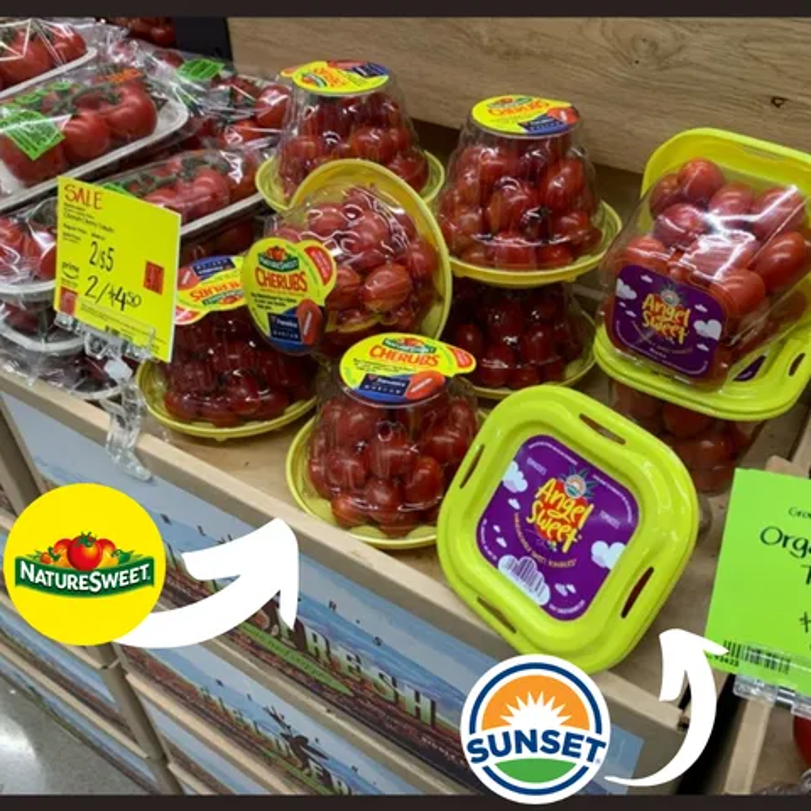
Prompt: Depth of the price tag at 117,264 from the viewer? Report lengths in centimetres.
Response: Approx. 75.2cm

